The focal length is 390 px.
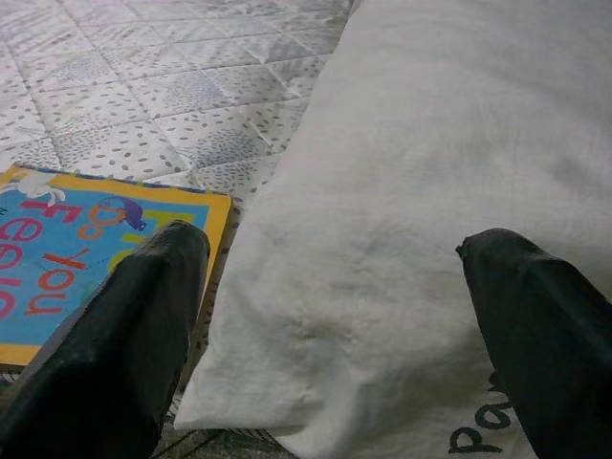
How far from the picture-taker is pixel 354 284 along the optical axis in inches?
6.93

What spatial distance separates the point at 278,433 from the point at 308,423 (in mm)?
19

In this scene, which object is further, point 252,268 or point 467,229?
point 252,268

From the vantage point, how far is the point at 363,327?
0.567 feet

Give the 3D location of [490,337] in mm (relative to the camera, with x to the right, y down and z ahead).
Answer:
(43, 26, 90)

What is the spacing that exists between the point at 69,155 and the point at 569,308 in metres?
0.419

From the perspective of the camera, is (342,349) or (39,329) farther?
(39,329)

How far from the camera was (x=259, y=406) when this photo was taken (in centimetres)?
20.2

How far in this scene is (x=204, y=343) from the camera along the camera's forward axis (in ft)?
0.818

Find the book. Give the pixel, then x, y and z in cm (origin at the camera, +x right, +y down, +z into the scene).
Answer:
(85, 249), at (-16.3, 1.7, 28.8)

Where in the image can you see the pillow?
(411, 191)

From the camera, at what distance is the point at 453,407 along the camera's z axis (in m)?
0.172

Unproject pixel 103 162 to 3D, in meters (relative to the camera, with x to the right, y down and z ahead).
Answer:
(-0.193, -0.061, 0.371)

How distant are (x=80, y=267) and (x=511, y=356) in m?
0.282

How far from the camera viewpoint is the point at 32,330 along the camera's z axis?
24.2cm

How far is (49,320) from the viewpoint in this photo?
24.7cm

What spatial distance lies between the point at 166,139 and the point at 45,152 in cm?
11.2

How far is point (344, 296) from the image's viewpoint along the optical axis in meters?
0.178

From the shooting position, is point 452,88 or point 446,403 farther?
point 452,88
